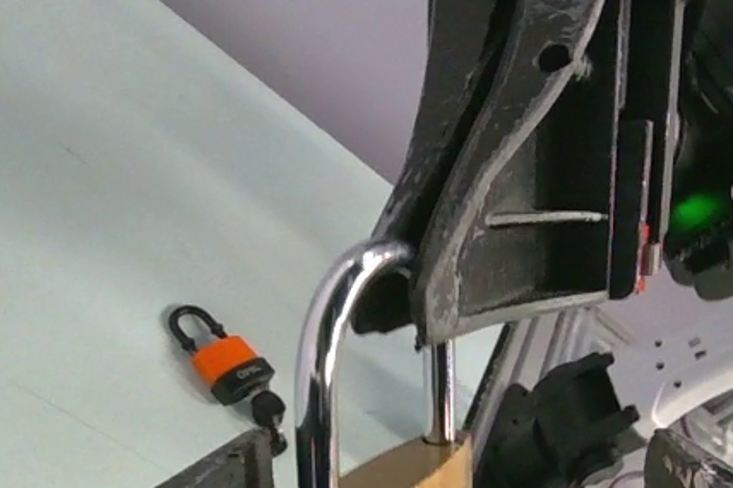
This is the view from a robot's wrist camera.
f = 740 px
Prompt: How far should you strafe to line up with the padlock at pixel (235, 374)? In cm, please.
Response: left 16.1

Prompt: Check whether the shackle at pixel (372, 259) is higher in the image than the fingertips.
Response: yes

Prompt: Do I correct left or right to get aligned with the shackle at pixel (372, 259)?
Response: left

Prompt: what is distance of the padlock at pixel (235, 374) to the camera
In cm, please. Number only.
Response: 52.1

